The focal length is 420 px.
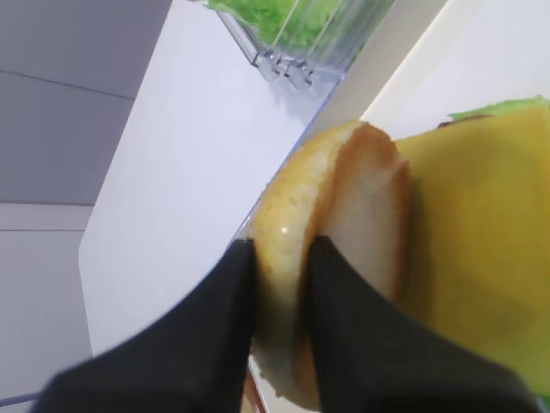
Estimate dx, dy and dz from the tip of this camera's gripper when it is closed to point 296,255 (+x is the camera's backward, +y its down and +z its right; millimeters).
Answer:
(15, -11, 4)

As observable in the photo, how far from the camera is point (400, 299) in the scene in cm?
16.6

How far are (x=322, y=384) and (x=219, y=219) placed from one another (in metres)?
0.294

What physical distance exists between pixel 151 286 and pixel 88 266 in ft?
0.838

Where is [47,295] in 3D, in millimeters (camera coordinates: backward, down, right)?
(-741, 189, -398)

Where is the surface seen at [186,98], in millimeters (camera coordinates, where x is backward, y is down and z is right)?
(-454, -95, -96)

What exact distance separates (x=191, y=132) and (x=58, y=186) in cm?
62.8

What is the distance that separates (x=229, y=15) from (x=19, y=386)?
2.008 ft

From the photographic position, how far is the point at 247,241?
116mm

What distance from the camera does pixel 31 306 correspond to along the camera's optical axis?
0.708m

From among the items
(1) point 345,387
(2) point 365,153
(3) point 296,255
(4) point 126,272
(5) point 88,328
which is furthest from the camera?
(5) point 88,328

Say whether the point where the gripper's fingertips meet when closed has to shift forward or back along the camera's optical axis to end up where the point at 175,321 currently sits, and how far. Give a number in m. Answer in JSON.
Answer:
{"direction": "back", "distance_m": 0.046}

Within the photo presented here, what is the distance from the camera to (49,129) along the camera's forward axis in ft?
2.713

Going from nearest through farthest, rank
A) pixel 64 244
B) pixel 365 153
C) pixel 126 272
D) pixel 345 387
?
pixel 345 387 < pixel 365 153 < pixel 126 272 < pixel 64 244

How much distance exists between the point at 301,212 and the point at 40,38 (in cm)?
76.6

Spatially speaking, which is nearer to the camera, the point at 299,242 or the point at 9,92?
the point at 299,242

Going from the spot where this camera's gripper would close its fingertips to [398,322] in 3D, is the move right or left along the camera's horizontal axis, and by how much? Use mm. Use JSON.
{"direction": "right", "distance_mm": 21}

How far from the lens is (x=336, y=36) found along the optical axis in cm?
22.5

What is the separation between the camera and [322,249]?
108mm

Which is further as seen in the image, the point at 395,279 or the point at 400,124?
the point at 400,124

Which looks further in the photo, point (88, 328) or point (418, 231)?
point (88, 328)

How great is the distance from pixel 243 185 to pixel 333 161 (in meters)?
0.245

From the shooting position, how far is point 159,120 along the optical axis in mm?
507

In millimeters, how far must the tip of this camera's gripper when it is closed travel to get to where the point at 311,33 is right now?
145

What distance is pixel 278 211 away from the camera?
11.1cm

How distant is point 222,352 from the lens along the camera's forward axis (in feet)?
0.210

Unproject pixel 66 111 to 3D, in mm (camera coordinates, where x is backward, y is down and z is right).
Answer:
(-822, -146, -405)
